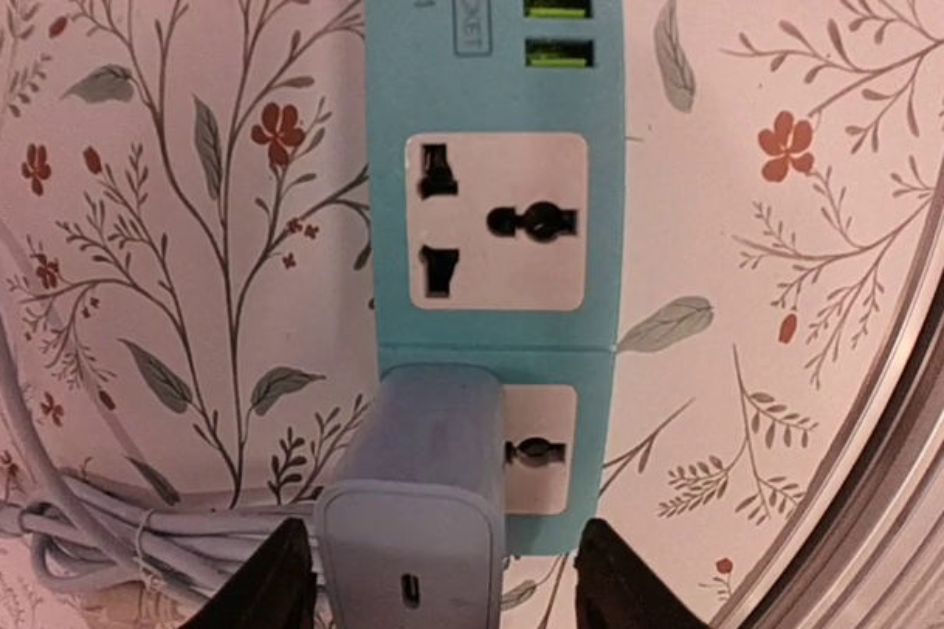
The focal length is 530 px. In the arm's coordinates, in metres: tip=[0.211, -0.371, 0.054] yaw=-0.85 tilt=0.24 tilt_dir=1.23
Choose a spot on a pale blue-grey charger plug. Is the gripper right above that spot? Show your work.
Pale blue-grey charger plug: pixel (419, 535)
Where the gripper would land: (445, 550)
Offset right in the picture: about -0.001 m
Offset up in the picture: about 0.022 m
Picture right, in the arm's axes = (cos(yaw), sin(yaw)) = (cos(-0.85), sin(-0.85)) = (0.660, -0.751)
Picture up, in the arm's axes = (-sin(yaw), cos(yaw)) = (0.751, 0.660)
Move = offset right * picture right + offset up * picture up = -0.001 * (0.660, -0.751) + 0.022 * (0.751, 0.660) = (0.016, 0.015) m
New position = tip + move = (0.211, -0.371) + (0.016, 0.015) = (0.227, -0.356) m
Length of the move = sqrt(0.016^2 + 0.015^2) = 0.022 m
Lined up (within 0.02 m)? 0.022 >= 0.02, so no
